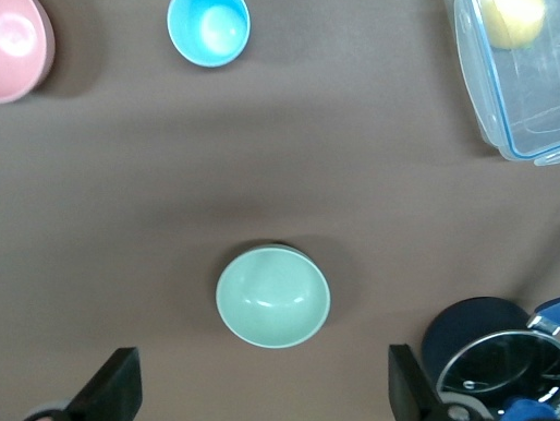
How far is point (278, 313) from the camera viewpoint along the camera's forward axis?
0.560m

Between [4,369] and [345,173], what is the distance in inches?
22.14

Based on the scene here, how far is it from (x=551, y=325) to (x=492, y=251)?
0.106 metres

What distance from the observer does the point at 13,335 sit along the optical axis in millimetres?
605

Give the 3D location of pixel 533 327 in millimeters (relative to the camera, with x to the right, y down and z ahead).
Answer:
(301, 139, 492)

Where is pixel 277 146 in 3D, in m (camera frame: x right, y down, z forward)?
(-0.003, -0.076, 0.503)

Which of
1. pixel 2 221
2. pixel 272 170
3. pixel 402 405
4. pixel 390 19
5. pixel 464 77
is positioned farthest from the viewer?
pixel 2 221

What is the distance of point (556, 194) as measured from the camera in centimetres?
50.6

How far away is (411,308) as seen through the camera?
0.566 m

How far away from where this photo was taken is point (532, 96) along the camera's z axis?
0.415m

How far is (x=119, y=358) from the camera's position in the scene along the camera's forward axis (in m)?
0.141

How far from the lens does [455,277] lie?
0.548 meters

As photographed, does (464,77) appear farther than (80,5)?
No

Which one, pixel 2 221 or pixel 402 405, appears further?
pixel 2 221

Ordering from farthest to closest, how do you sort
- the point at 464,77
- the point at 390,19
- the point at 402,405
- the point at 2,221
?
1. the point at 2,221
2. the point at 390,19
3. the point at 464,77
4. the point at 402,405

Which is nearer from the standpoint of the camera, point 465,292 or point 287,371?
point 465,292

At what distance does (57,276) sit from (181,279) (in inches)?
6.57

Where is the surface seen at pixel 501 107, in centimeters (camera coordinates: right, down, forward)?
(22.2, -10.3, 41.0)

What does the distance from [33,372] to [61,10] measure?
0.497 m

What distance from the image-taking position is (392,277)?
0.553m

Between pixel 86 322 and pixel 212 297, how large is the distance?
0.183m

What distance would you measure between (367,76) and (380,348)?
36.6cm

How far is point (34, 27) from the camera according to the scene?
455 millimetres
